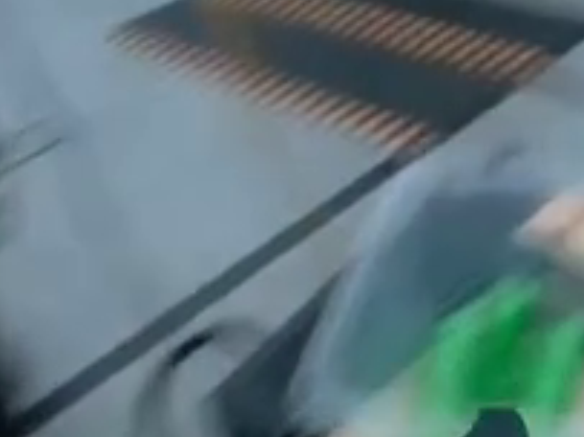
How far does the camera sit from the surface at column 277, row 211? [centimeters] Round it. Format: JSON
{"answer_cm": 250}
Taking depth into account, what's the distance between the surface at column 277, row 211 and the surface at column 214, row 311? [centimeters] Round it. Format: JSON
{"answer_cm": 39}
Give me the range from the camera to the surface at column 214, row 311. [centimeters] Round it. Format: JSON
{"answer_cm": 221}
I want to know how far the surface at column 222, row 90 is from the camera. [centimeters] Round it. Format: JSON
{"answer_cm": 310}
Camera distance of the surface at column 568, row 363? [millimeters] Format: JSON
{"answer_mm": 666}
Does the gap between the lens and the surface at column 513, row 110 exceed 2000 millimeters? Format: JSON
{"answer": true}
